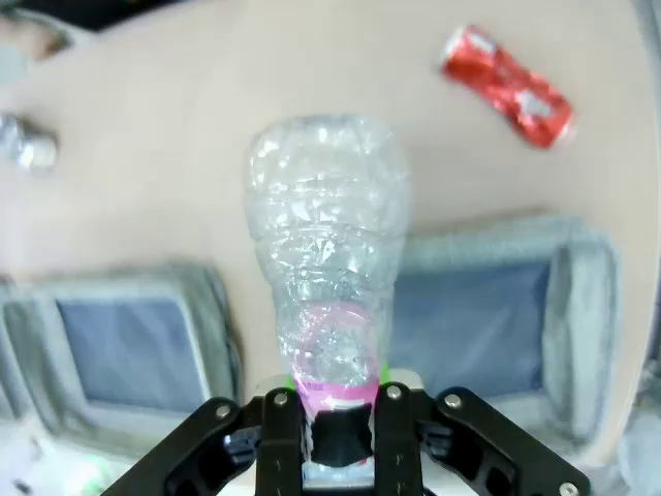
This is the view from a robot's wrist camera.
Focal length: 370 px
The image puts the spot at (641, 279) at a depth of 31.3cm.
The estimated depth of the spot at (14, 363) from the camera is 33.5cm.
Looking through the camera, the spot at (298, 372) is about 11.0cm away.
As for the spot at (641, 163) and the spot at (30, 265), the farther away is the spot at (30, 265).
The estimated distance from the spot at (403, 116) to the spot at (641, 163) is 26.9cm.
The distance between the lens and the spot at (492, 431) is 8.6cm.
